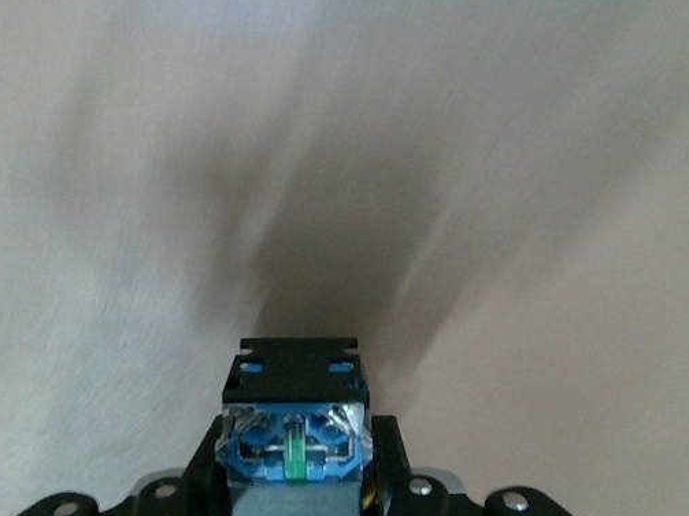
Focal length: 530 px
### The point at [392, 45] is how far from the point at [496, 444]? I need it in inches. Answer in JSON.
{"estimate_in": 5.8}

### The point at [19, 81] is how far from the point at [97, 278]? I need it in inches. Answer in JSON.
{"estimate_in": 2.3}

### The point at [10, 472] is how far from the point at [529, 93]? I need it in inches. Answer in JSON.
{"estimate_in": 8.4}

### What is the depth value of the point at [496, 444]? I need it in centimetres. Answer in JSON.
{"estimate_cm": 20.0}

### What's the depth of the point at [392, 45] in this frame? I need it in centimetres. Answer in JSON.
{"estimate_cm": 14.4}

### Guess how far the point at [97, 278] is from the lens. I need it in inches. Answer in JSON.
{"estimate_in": 6.3}

